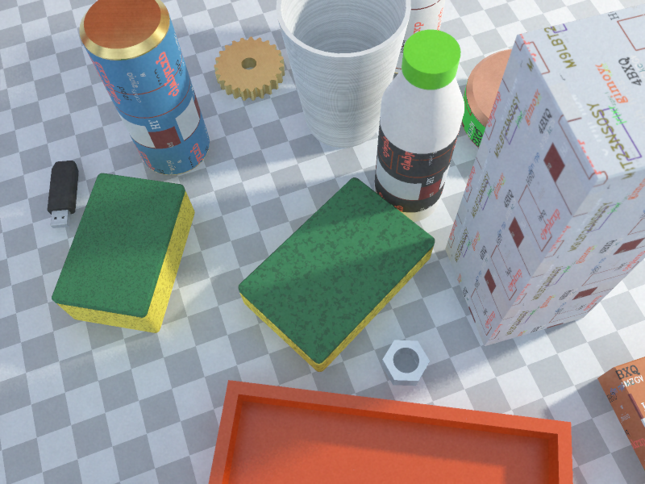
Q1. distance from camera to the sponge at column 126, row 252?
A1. 42 centimetres.

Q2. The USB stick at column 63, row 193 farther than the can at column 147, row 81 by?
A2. 8 centimetres.

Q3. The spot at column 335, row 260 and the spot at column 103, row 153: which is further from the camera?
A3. The spot at column 103, row 153.

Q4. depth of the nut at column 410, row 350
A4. 41 centimetres.

